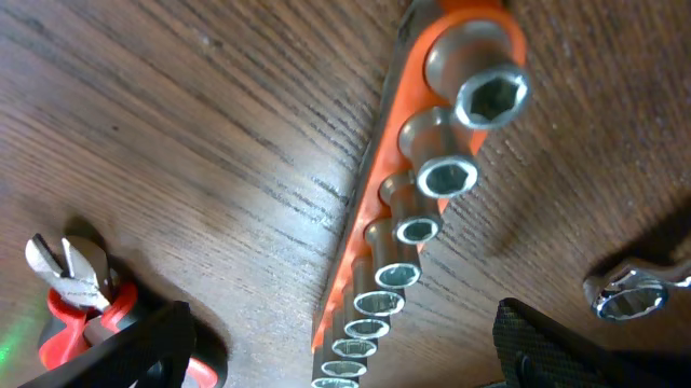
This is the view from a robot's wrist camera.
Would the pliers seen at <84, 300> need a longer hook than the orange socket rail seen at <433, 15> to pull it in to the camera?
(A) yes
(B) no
(A) yes
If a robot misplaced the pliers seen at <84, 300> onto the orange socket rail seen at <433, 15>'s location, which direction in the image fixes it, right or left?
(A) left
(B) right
(A) left
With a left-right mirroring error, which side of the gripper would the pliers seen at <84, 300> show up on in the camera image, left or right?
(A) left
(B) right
(B) right
